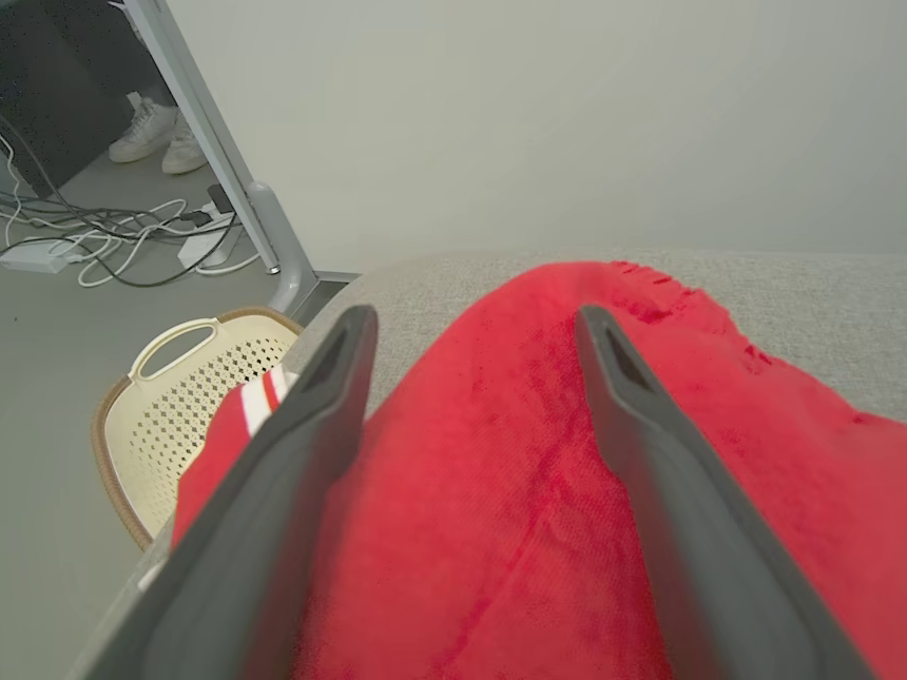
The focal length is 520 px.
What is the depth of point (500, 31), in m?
0.49
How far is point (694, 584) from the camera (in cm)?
5.7
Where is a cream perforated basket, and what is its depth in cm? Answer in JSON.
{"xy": [175, 407], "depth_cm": 64.7}
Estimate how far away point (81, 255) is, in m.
1.14
